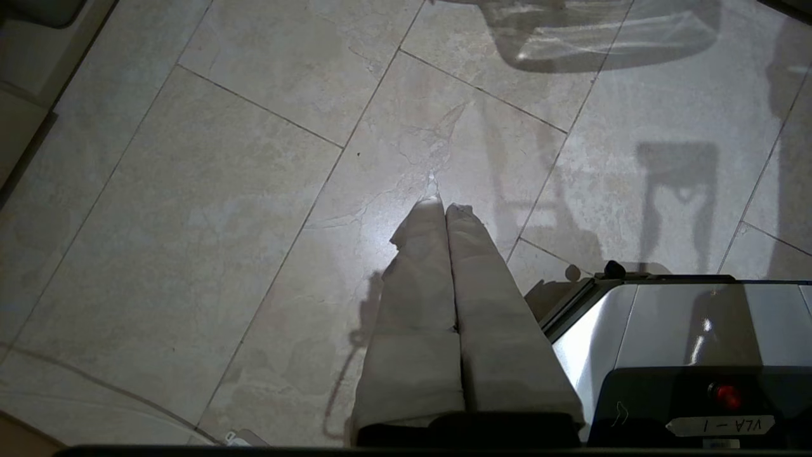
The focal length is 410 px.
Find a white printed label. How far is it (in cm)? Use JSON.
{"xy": [720, 424], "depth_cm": 44.9}
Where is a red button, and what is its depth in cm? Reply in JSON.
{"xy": [727, 393], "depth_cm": 44.6}
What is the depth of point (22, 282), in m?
0.71
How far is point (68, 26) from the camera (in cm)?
68.5
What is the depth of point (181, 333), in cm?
69.9
